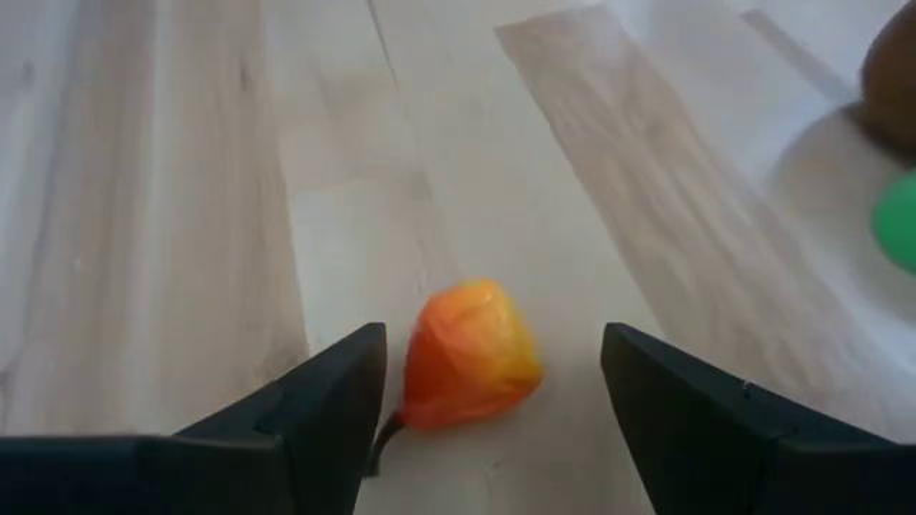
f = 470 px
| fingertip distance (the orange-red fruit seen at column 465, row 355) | 1.9 centimetres. |
